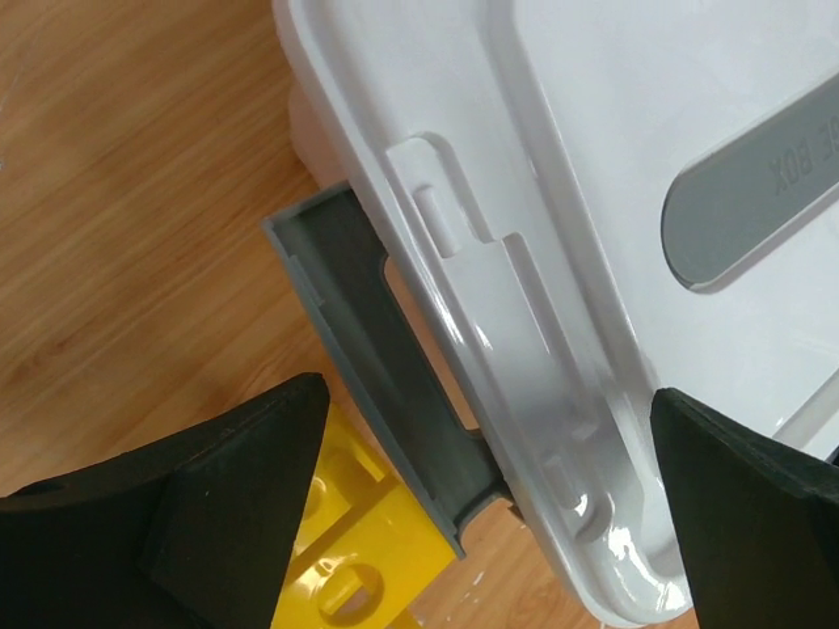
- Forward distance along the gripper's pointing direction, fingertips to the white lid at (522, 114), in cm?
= 2.7
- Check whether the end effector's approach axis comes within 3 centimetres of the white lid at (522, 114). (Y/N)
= N
